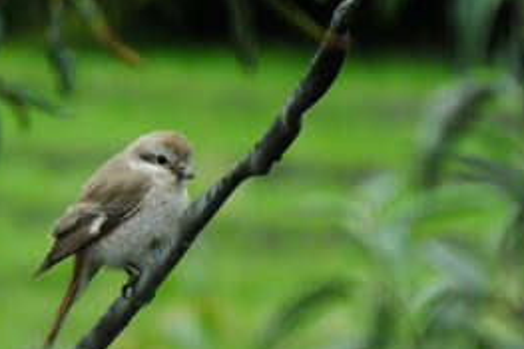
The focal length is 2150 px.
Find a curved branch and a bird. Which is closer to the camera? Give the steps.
Curved branch: pixel (176, 252), depth ≈ 117.7 cm
Bird: pixel (122, 214), depth ≈ 141.9 cm
Compare the depths: 117.7 < 141.9
Closer to the camera: curved branch
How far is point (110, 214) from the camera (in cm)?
142.5
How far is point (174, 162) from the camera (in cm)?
146.6
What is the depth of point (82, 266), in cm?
144.3
